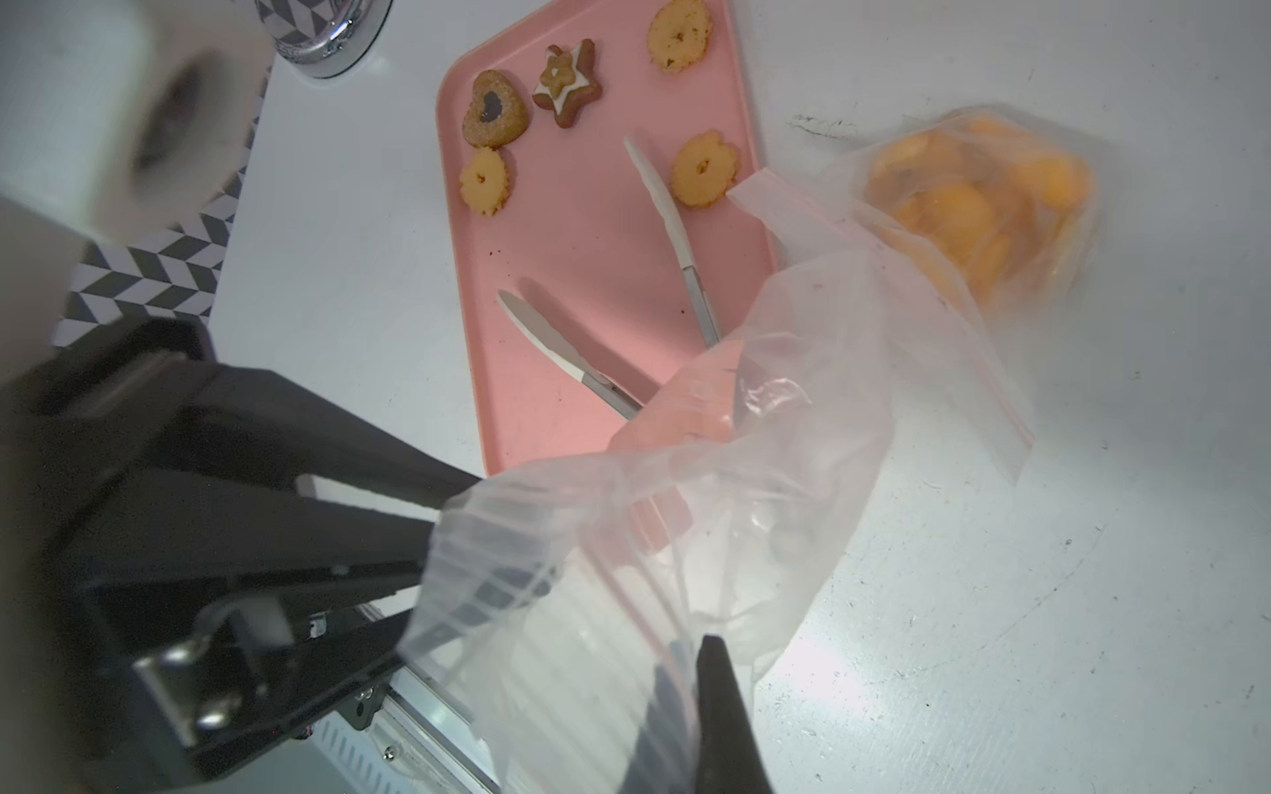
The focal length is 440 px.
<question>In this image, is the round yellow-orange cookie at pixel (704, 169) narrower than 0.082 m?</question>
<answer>yes</answer>
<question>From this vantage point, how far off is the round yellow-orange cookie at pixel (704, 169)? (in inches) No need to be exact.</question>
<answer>10 in</answer>
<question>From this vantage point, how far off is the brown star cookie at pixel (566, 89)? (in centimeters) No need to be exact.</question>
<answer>30 cm</answer>
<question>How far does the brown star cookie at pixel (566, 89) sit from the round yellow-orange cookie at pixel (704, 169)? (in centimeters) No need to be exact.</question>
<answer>11 cm</answer>
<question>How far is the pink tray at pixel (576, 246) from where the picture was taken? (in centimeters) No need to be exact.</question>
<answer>30 cm</answer>
